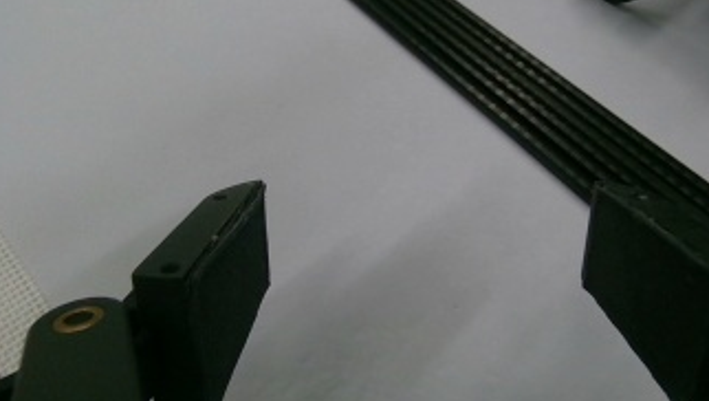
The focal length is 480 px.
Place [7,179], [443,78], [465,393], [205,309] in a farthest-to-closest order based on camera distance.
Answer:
[443,78] → [7,179] → [465,393] → [205,309]

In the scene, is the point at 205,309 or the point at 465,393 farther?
the point at 465,393

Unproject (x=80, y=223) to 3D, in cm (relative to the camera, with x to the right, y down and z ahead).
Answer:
(-7.4, 0.6, 13.4)

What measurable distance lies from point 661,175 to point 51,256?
179 mm

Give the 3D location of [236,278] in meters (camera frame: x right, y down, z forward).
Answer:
(-0.020, 0.013, 0.084)

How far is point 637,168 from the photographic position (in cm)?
14.7

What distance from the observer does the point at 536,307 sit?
12.9 cm

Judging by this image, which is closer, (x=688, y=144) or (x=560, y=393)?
(x=560, y=393)

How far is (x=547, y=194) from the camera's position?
145 millimetres

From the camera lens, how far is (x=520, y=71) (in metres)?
0.163

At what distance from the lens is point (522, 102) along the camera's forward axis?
0.516 feet

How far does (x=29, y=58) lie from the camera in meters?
0.158

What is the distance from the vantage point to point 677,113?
0.164 metres

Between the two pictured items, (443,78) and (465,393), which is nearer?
(465,393)

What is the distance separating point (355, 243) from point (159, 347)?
2.81 inches

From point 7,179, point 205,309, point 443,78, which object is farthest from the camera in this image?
point 443,78

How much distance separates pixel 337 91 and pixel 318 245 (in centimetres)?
5.5

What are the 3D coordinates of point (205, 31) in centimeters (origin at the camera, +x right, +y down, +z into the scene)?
(-5.1, -5.9, 16.8)

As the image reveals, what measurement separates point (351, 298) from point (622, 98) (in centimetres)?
12.2

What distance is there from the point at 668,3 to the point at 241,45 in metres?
0.176

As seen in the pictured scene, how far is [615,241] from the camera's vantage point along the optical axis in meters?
0.086

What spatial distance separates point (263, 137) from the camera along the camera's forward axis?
5.88 inches

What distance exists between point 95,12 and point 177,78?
4.3 cm
